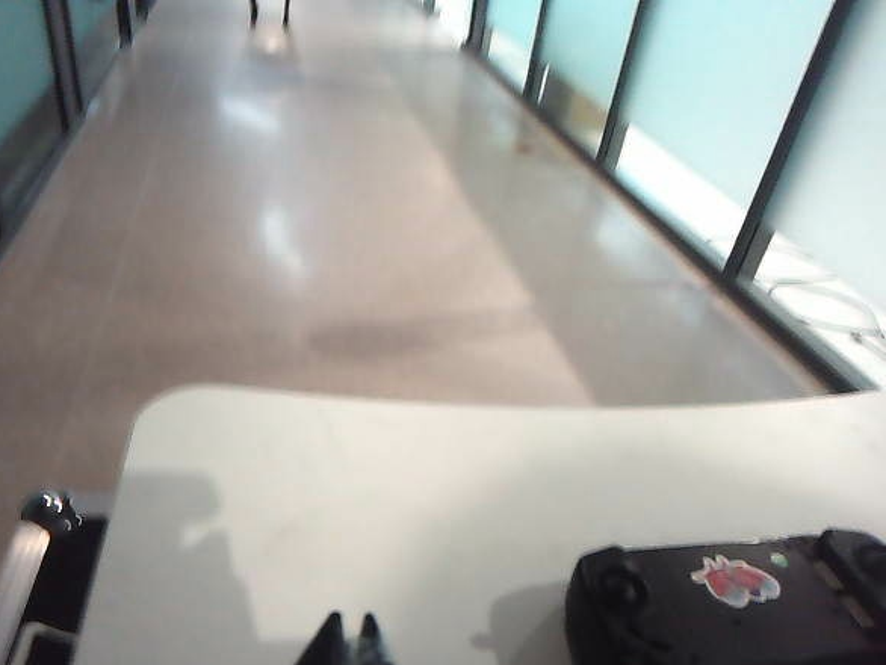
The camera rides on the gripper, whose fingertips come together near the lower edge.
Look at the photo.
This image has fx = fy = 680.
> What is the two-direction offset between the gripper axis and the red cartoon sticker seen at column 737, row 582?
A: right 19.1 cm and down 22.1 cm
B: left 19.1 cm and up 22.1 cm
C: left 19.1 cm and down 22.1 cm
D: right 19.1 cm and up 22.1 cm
A: right 19.1 cm and down 22.1 cm
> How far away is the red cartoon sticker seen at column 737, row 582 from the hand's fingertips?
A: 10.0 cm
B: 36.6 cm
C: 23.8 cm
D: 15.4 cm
B: 36.6 cm
